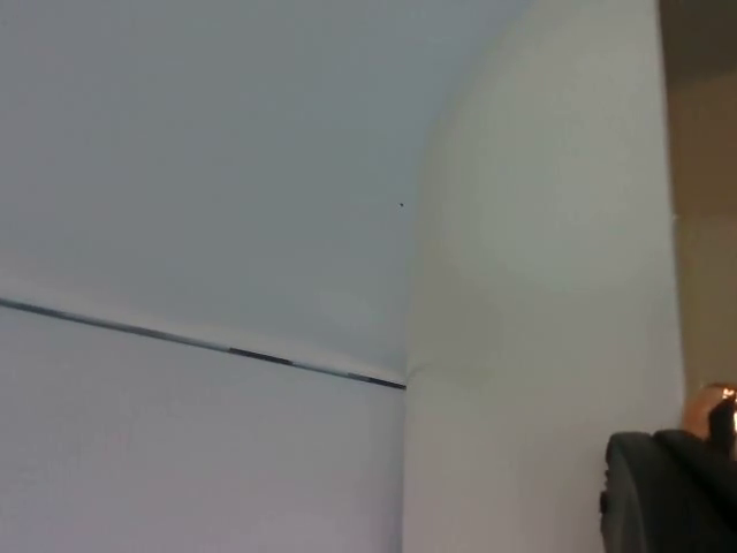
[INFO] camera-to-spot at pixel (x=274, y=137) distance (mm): 375
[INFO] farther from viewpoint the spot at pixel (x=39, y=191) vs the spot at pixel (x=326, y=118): spot at pixel (x=326, y=118)
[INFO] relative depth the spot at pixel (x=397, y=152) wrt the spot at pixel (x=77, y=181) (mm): 150
